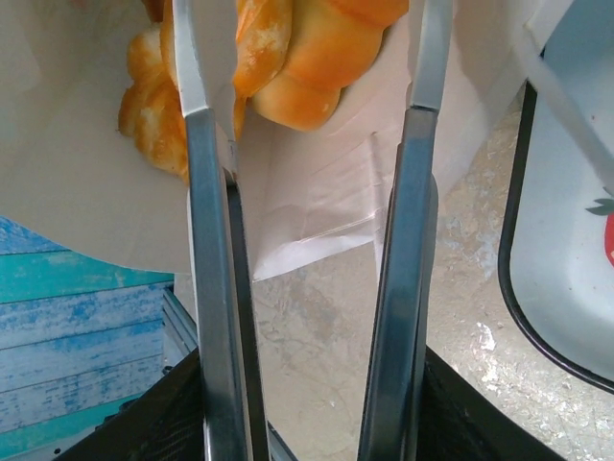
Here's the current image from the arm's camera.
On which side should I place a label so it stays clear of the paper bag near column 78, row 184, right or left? Right
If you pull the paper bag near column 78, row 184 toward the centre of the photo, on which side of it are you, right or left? Right
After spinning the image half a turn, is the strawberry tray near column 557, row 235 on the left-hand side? Yes
